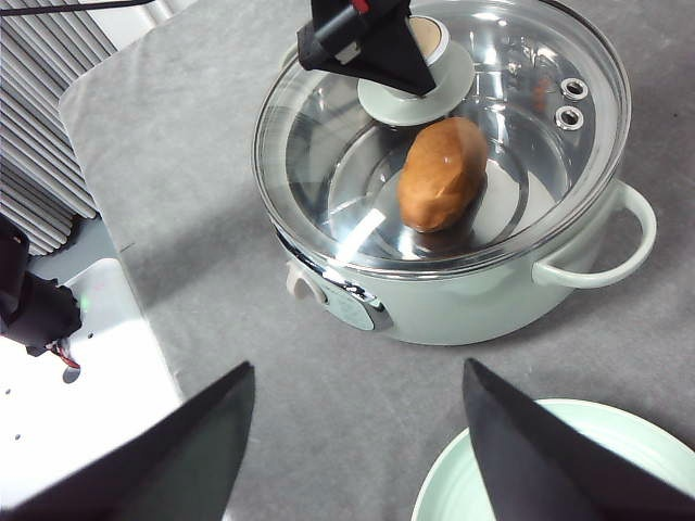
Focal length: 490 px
Input: How far is the spot at (640, 29) from where the picture was taken? A rough figure will do.
Output: 486 millimeters
Input: Can you tell how far the spot at (210, 454) is from the camera? A rough figure will do.
Output: 94 millimeters
Input: Please determine how far apart the spot at (179, 248) and the spot at (96, 502) are. A rough figure will do.
Output: 462 millimeters
Input: What's the depth of the spot at (299, 116) in this frame? A rough figure will do.
Output: 379 millimeters
Input: Is the spot at (179, 248) further back in the scene than the spot at (343, 85)? Answer yes or no.
Output: yes
Input: What is the direct line distance between the spot at (140, 473) and the spot at (299, 116)? A rough figure will do.
Output: 336 millimeters
